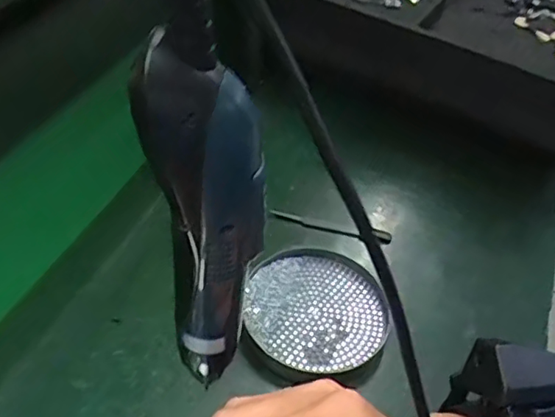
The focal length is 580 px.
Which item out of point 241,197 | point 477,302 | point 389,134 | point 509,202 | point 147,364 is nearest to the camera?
point 241,197

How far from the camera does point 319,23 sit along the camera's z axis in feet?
1.980

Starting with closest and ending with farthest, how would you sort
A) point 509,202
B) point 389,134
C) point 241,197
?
1. point 241,197
2. point 509,202
3. point 389,134

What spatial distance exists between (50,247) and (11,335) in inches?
8.76

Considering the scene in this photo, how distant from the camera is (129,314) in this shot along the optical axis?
439 mm

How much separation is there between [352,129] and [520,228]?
9.77 inches

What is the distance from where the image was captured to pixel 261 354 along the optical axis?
1.370 feet

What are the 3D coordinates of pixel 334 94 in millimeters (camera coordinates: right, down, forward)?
(68, -136, 692)

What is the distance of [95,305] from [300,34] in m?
0.367

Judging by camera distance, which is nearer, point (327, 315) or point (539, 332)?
point (327, 315)

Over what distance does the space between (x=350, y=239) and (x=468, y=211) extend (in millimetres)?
133

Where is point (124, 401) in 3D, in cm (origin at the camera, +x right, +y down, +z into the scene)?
(-10.5, 13.3, 40.0)

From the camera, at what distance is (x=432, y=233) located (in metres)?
0.544

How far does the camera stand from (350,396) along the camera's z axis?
258 millimetres

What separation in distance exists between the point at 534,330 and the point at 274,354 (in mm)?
238

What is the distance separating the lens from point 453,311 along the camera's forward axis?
0.510 meters

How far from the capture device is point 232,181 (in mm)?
209

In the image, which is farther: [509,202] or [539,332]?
[509,202]

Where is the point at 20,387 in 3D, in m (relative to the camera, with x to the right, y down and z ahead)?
(-0.177, 0.123, 0.401)

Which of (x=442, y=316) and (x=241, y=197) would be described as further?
(x=442, y=316)

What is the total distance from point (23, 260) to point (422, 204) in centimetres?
42.6

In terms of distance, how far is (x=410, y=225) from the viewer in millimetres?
547

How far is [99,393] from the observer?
1.322ft
